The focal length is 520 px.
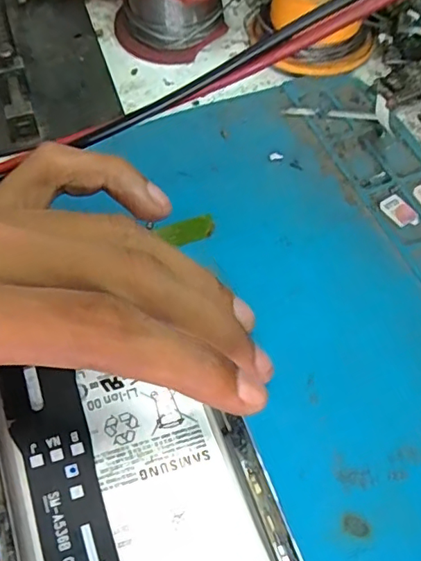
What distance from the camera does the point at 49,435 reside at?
0.440 feet

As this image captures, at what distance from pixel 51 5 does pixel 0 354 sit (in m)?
0.210

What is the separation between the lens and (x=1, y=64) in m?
0.218

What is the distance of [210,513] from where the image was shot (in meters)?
0.128

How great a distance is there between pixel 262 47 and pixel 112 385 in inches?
3.99

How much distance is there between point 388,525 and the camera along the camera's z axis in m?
0.136

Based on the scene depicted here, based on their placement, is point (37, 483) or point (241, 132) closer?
point (37, 483)

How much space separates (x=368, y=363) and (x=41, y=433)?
103 mm

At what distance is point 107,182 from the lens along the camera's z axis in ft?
0.525

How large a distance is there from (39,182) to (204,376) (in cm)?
8.1

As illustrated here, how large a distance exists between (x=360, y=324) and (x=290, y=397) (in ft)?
0.126

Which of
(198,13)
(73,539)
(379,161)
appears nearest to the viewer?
(73,539)

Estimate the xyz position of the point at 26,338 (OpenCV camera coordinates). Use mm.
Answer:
(-38, 12, 106)

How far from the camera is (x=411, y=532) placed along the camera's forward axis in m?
0.136

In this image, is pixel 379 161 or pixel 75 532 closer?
pixel 75 532

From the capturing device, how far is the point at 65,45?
244 mm

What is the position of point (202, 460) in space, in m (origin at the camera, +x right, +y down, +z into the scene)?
(-0.002, 0.049, 0.136)

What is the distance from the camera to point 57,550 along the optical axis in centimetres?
11.6

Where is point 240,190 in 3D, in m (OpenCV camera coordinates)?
(0.010, -0.031, 0.204)

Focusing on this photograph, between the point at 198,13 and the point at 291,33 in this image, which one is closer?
the point at 291,33

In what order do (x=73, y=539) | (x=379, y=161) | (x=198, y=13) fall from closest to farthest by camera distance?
1. (x=73, y=539)
2. (x=379, y=161)
3. (x=198, y=13)

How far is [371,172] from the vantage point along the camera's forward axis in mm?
213

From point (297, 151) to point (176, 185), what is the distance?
0.165 feet
